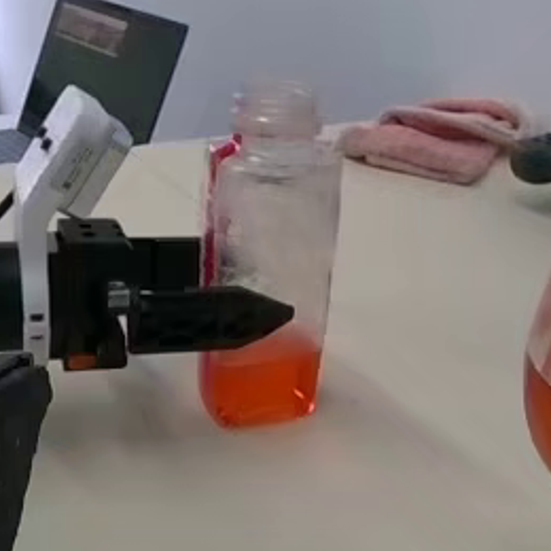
sensor-to-bottle at x=274, y=185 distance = 35 centimeters.
camera range to the drink at x=265, y=384 = 40 centimeters.
width (the drink at x=265, y=384) = 6 centimeters.
spatial distance the bottle at x=274, y=185 to the drink at x=265, y=384 = 10 centimeters.
